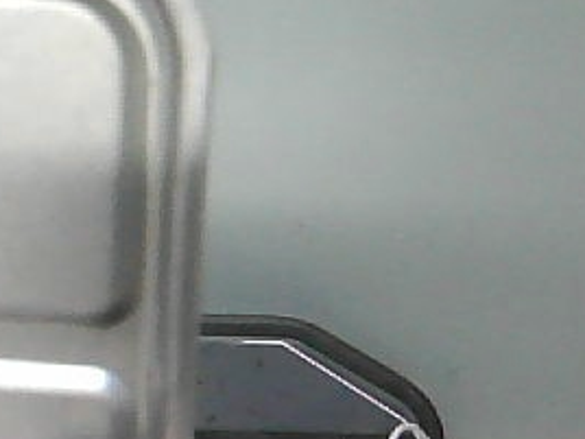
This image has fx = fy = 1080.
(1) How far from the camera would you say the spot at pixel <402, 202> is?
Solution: 94.6 cm
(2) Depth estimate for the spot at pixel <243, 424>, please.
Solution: 112.5 cm
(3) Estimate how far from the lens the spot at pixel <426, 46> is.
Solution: 91.2 cm
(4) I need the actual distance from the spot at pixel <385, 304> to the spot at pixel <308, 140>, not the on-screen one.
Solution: 16.0 cm
